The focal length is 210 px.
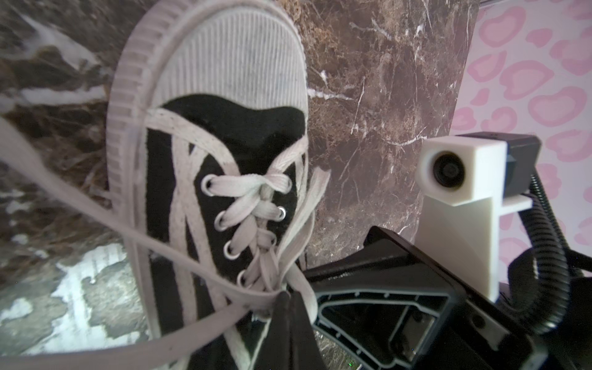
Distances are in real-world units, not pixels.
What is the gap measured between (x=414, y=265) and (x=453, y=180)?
49 mm

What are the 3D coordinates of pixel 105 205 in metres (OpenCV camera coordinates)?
(-0.085, 0.009, 0.096)

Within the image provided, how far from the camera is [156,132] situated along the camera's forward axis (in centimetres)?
7.4

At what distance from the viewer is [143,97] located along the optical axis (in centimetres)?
7.1

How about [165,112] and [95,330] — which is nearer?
[165,112]

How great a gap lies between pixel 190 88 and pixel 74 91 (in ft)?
0.164

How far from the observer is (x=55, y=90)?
79mm

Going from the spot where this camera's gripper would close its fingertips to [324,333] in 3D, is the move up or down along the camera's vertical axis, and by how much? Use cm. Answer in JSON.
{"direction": "down", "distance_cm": 2.4}

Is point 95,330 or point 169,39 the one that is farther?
point 95,330

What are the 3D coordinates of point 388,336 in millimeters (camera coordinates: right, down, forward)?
(57, 80, 116)

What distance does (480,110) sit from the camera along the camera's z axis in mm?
493

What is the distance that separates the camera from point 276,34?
9.2 centimetres

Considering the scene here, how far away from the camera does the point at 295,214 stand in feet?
0.384

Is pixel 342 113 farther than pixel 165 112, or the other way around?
pixel 342 113

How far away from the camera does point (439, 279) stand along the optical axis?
0.357ft

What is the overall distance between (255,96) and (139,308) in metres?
0.125

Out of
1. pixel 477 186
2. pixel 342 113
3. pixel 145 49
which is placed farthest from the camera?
pixel 342 113

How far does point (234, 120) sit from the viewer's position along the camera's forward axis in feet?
0.301

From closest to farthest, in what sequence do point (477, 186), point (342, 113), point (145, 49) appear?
point (145, 49)
point (477, 186)
point (342, 113)

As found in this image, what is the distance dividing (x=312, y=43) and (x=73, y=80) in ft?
0.471

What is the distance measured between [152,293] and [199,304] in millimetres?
20

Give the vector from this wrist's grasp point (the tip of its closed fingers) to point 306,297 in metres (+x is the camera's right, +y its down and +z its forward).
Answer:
(0.010, -0.003, 0.001)

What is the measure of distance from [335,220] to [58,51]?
0.225 metres

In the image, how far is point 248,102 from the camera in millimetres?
92

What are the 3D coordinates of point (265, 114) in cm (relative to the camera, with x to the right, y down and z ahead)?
(-1.1, -3.1, 10.0)

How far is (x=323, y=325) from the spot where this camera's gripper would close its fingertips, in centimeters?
3.3

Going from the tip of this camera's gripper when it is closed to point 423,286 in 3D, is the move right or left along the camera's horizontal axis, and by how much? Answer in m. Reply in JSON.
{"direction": "right", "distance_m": 0.069}
